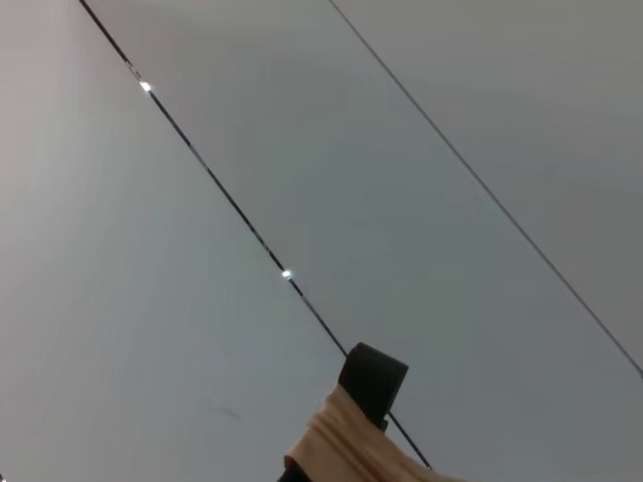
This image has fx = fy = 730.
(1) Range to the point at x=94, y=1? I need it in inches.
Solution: approx. 42.1 in
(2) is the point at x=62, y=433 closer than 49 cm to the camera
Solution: no
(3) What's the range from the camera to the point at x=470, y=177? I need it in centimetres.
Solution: approx. 62.0 cm
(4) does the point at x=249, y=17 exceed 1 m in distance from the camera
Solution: no
